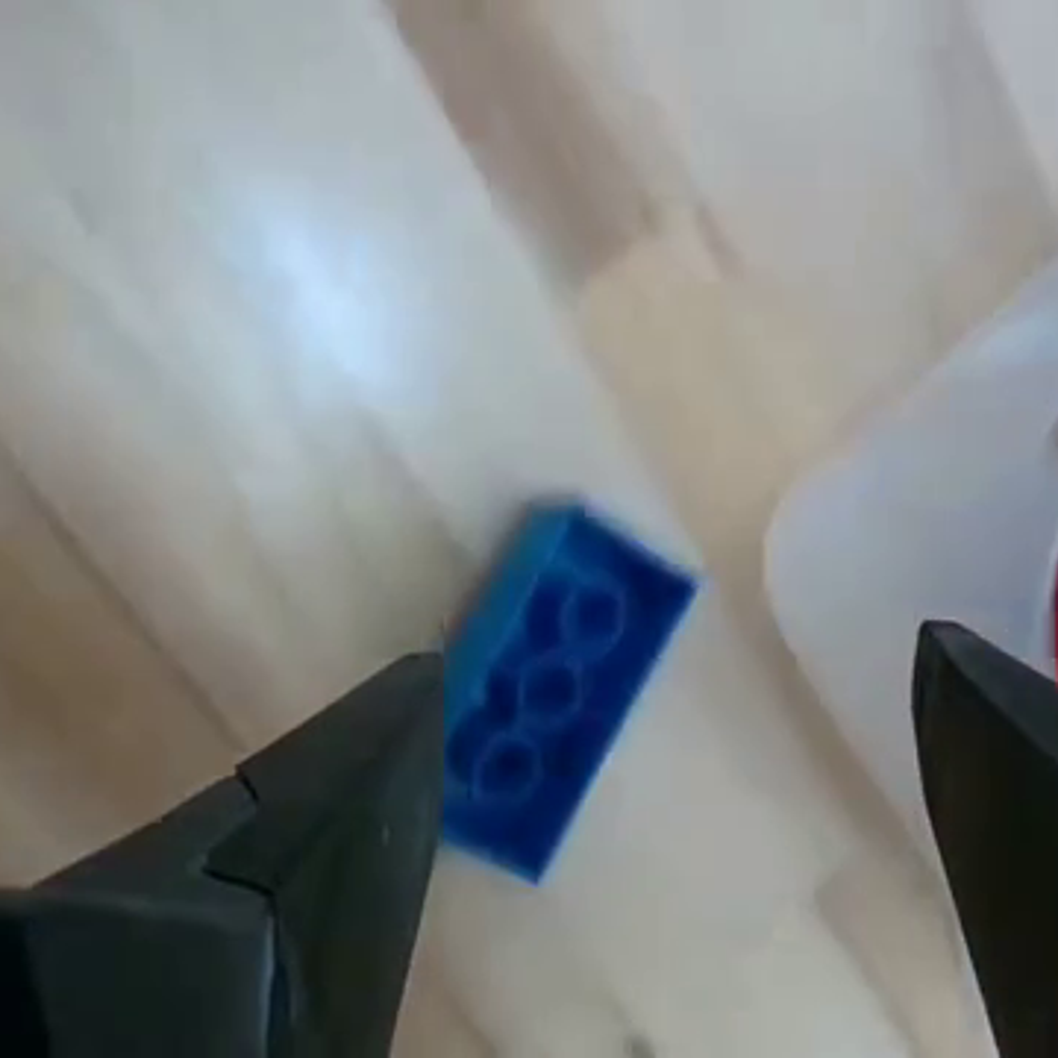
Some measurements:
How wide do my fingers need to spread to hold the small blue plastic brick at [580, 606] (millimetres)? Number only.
36

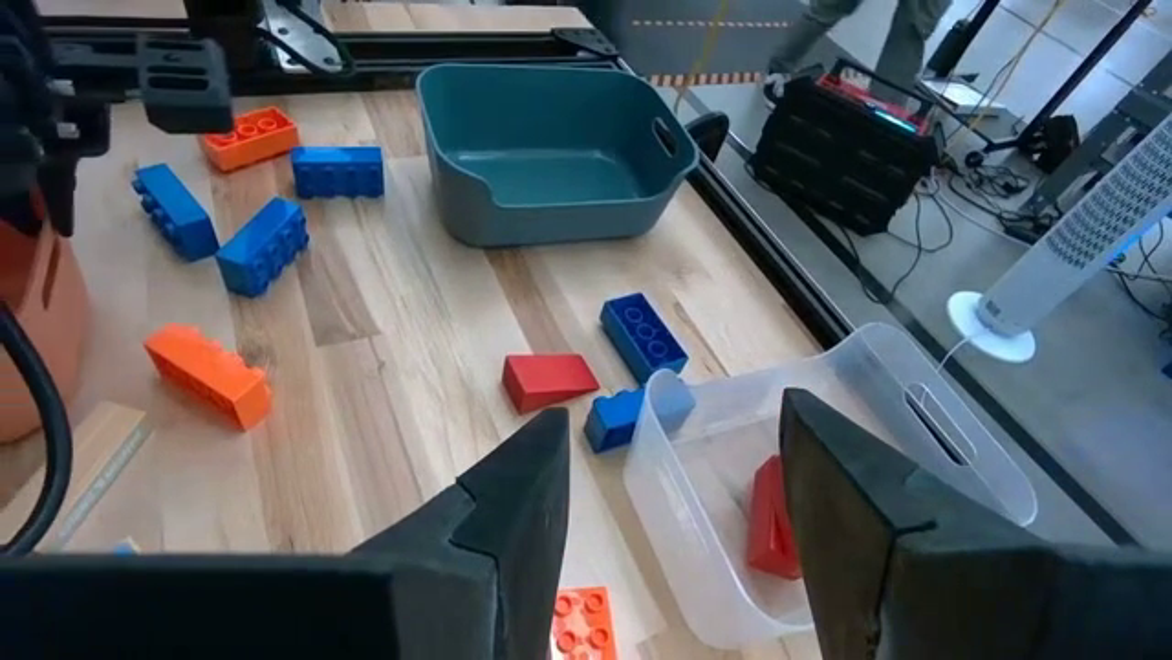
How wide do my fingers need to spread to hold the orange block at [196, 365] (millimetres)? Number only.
28

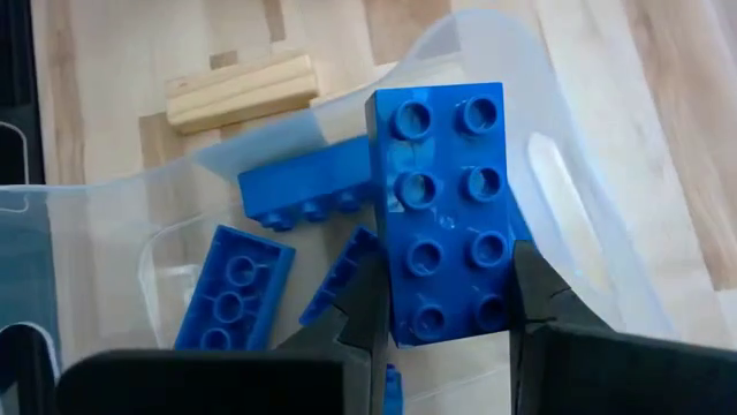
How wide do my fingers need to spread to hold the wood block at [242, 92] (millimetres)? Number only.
28

